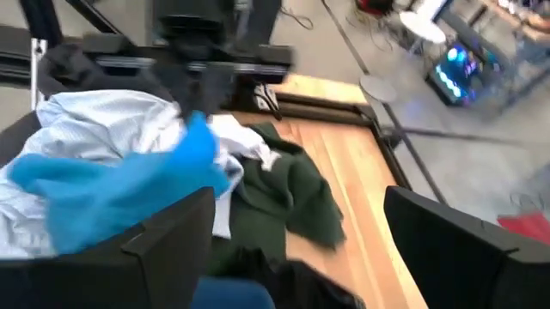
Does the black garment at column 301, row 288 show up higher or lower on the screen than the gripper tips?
In the shot, the black garment at column 301, row 288 appears lower than the gripper tips.
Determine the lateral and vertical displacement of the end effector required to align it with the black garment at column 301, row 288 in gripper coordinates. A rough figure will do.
Right by 1 inch / down by 10 inches.
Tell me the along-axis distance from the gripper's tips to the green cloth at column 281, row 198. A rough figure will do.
About 13 inches.
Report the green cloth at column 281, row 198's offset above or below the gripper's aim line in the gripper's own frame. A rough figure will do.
Go 7 inches down.
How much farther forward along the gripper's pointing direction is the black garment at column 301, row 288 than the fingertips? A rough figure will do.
8 inches.
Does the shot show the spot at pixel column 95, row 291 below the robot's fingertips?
Yes.
